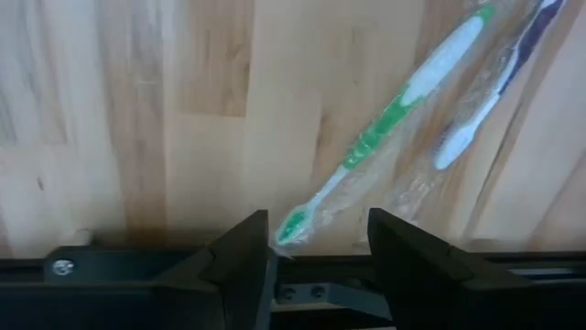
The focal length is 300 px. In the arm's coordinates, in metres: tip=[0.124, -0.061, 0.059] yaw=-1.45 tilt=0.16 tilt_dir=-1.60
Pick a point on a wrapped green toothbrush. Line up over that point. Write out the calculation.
Wrapped green toothbrush: pixel (382, 135)
Going straight down, the gripper lands at: (291, 152)
Offset right in the image: about 0.058 m
Offset up in the image: about 0.008 m
Image right, in the arm's axes = (cos(yaw), sin(yaw)) = (cos(-1.45), sin(-1.45)) = (0.121, -0.993)
Image up, in the arm's axes = (-sin(yaw), cos(yaw)) = (0.993, 0.121)
Move = offset right * image right + offset up * image up = 0.058 * (0.121, -0.993) + 0.008 * (0.993, 0.121) = (0.015, -0.057) m
Target = tip + move = (0.124, -0.061) + (0.015, -0.057) = (0.139, -0.118) m
Length of the move = sqrt(0.015^2 + (-0.057)^2) = 0.059 m
Lined up before the move (within 0.02 m)? 0.059 >= 0.02, so no
